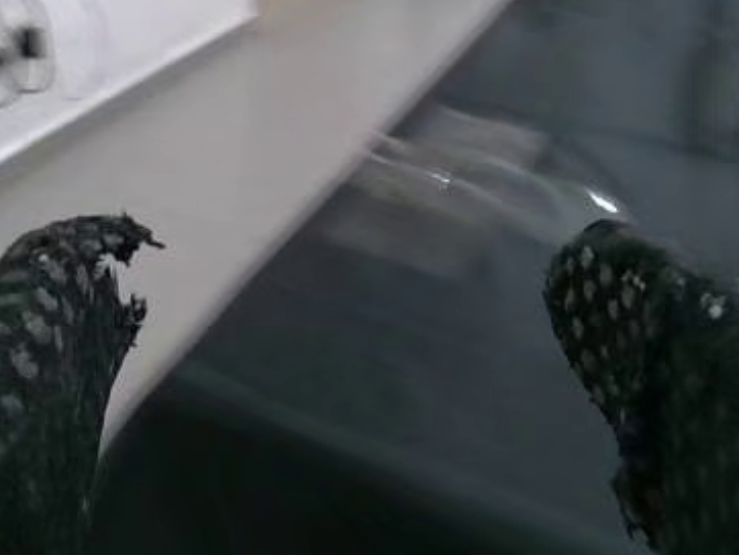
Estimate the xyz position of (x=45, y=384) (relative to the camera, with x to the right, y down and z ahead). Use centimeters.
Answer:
(-2.7, 0.9, 6.9)

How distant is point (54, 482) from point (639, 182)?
1.147ft

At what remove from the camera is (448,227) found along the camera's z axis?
13.05 inches

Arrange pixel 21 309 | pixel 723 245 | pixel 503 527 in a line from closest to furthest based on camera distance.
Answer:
1. pixel 21 309
2. pixel 503 527
3. pixel 723 245

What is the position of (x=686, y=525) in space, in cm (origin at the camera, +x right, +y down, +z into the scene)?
(2.7, 2.1, 7.8)

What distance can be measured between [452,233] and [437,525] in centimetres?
14.0

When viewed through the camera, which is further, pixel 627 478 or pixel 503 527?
pixel 503 527

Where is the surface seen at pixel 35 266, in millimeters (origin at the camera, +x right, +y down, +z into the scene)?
(-33, -1, 79)

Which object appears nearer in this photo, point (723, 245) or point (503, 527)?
point (503, 527)

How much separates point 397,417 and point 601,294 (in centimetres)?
15.3

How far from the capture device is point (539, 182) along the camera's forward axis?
0.371m

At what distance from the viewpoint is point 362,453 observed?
22.7 cm

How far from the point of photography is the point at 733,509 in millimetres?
72

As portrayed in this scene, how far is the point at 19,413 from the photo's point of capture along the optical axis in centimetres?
6.5

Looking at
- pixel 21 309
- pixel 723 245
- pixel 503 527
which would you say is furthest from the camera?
pixel 723 245

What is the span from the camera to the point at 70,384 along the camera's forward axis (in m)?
0.073

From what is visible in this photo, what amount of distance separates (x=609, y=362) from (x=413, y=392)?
0.529ft

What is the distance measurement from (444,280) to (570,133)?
0.157m

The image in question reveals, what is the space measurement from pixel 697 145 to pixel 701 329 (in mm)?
372

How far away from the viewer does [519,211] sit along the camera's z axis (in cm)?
34.8

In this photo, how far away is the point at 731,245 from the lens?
0.344m

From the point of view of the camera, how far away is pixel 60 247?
0.082m

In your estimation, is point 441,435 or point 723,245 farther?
point 723,245
